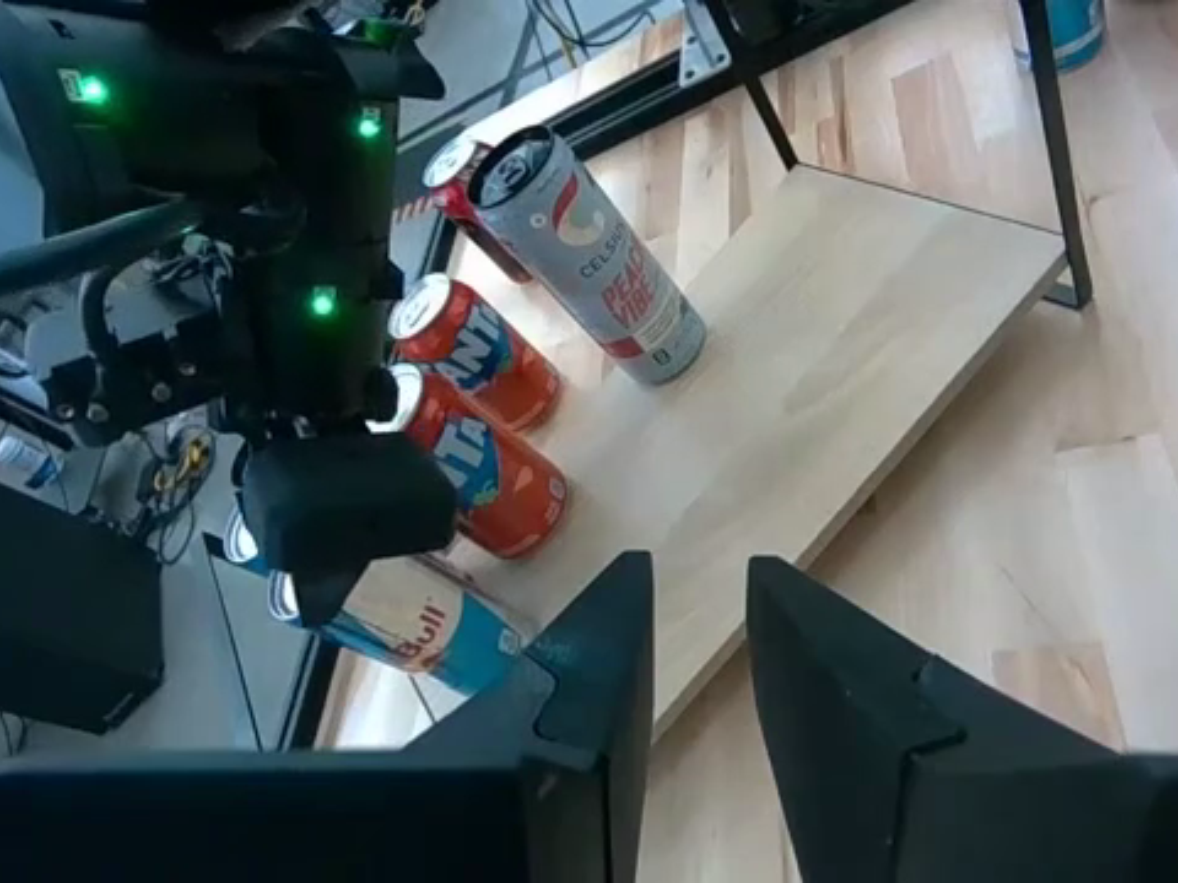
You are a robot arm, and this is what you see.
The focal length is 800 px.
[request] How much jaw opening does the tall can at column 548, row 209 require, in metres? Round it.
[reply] 0.05
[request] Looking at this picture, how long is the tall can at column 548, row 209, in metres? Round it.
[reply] 0.16
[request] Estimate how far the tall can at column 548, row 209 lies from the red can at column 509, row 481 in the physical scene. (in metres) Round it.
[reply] 0.14
